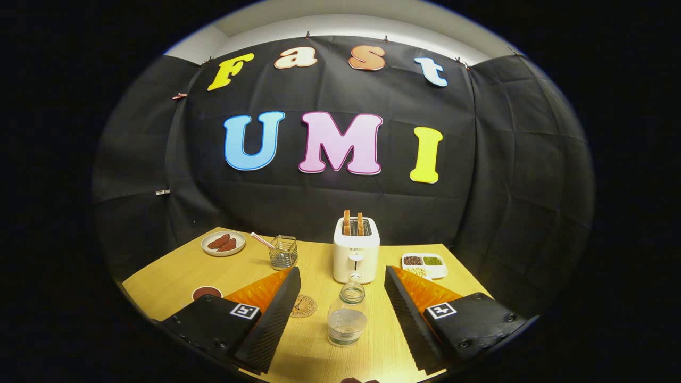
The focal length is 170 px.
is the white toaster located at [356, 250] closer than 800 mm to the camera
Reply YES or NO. YES.
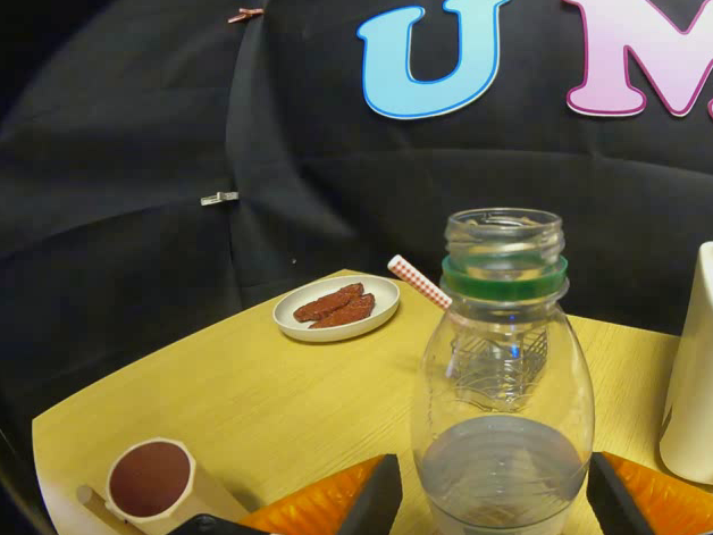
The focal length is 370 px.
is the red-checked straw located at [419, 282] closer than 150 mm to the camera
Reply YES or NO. NO.
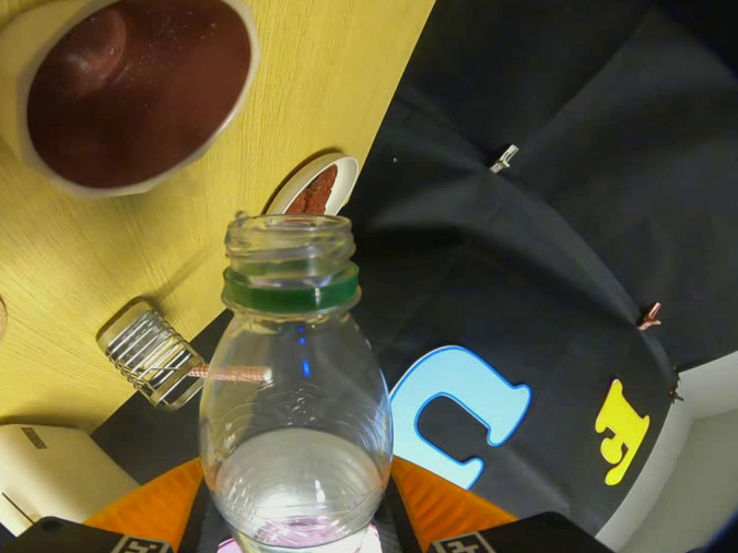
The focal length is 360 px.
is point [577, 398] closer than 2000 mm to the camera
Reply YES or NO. YES.
